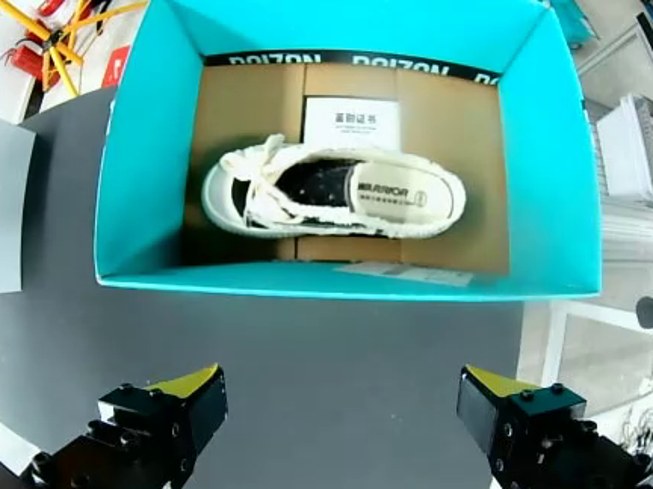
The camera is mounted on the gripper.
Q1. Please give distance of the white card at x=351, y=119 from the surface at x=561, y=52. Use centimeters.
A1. 24.8

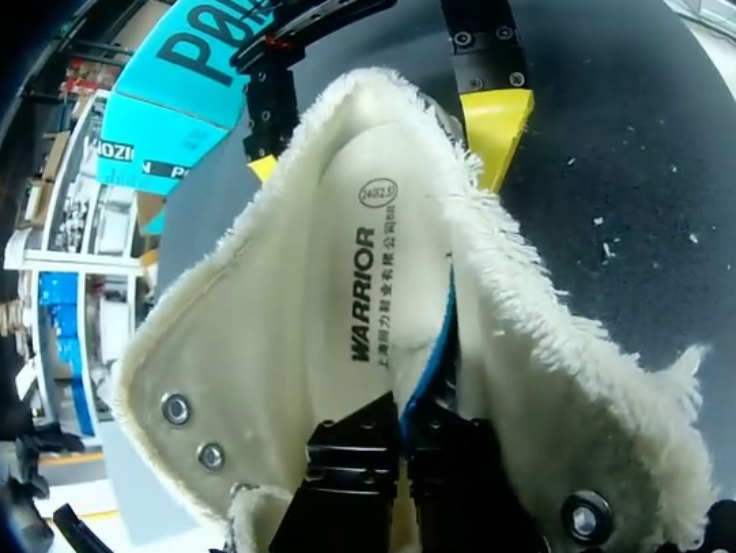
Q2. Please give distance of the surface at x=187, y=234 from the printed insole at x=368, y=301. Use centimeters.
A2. 30.0

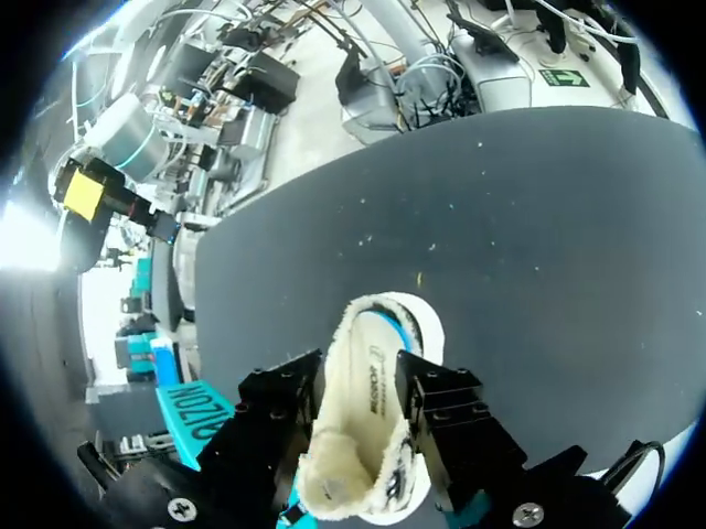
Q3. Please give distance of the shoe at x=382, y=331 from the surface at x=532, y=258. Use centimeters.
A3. 12.3

